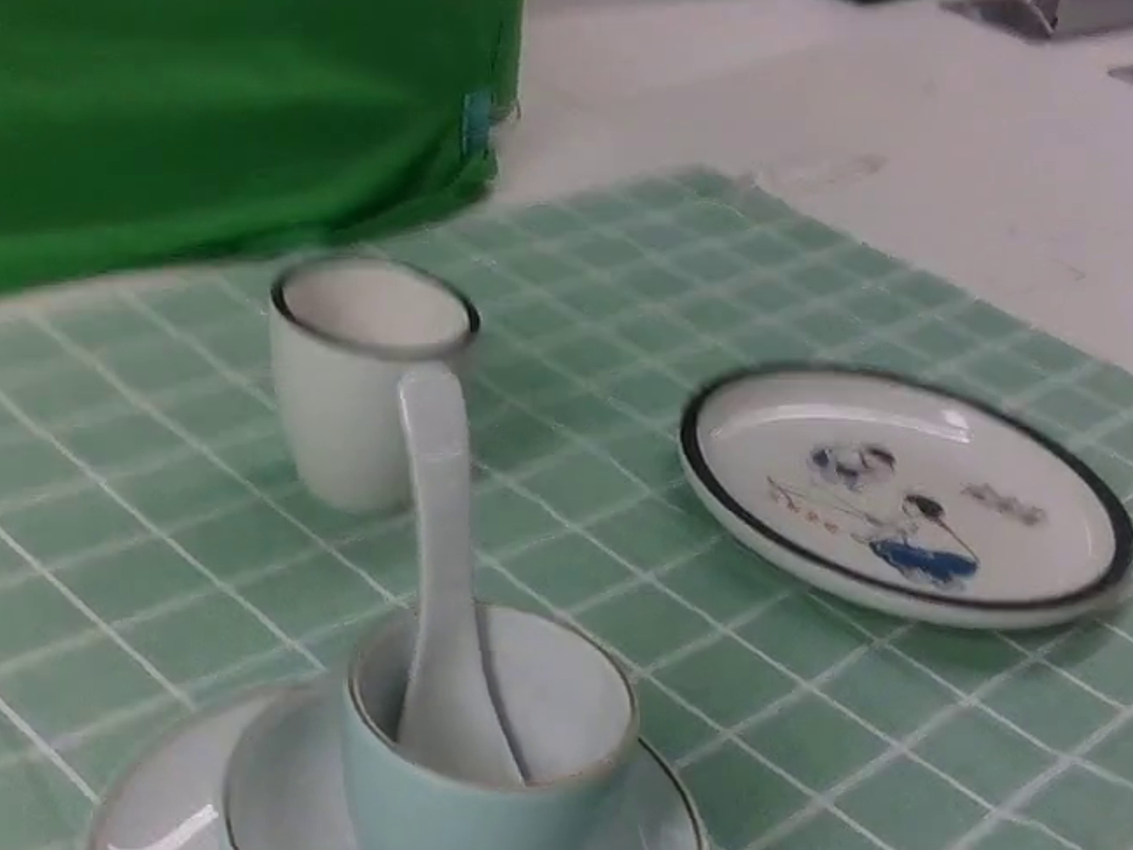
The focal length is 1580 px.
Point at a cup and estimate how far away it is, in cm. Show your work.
Pixel: (471, 847)
Edge pixels: (344, 791), (622, 778)
Apparent size = sqrt((622 - 344)^2 + (791 - 778)^2) = 278 px
Real size: about 6.9 cm
Distance from the camera = focal length * real size / apparent size = 1580 * 6.9 / 278 = 39.2 cm
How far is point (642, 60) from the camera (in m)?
1.163
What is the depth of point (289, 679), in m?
0.528
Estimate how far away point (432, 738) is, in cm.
39.6
